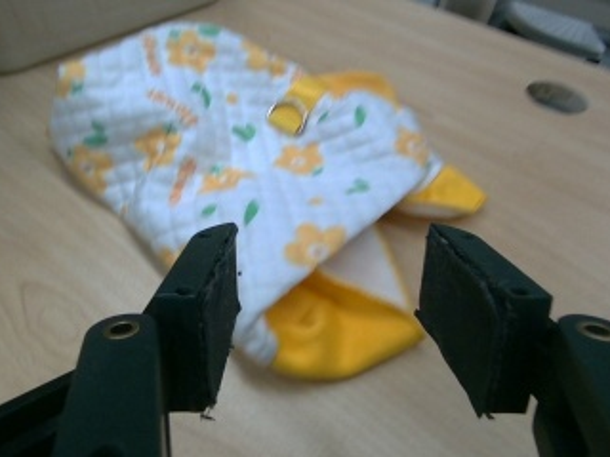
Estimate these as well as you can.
[request] Please tell me the depth of the surface at (18, 315) as seen from the camera.
[reply] 0.188 meters.
[request] In this picture, how far from the camera is the surface at (239, 200)?
[reply] 0.202 meters.
[request] Of the two, the surface at (52, 168) and the surface at (370, 259), which one is farther back?
[reply] The surface at (52, 168).
[request] Can you tell if the surface at (502, 80) is closer to the camera than the surface at (597, 343)? Write 1 for yes and 0 for no.
[reply] 0
